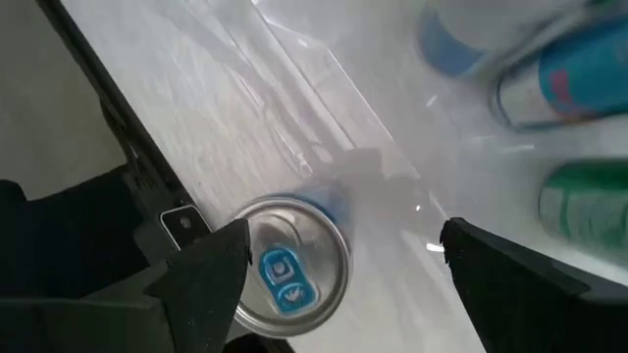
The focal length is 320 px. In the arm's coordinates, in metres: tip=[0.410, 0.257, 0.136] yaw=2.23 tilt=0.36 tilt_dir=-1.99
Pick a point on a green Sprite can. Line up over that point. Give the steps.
Green Sprite can: at (583, 201)
Where the gripper would land: (364, 193)
Gap right in the image ≈ 0.121 m
Gap up in the image ≈ 0.003 m
Image right, in the arm's axes = (cos(yaw), sin(yaw)) = (cos(2.23), sin(2.23)) = (-0.612, 0.790)
Image up, in the arm's axes = (-sin(yaw), cos(yaw)) = (-0.790, -0.612)
Move = gap right · image right + gap up · image up = 0.121 · (-0.612, 0.790) + 0.003 · (-0.790, -0.612) = (-0.076, 0.094) m
Goal = tip + move = (0.410, 0.257) + (-0.076, 0.094) = (0.334, 0.351) m
Length of the move = √((-0.076)² + 0.094²) = 0.121 m
Lined up before moving (within 0.02 m)? 0.121 ≥ 0.02, so no
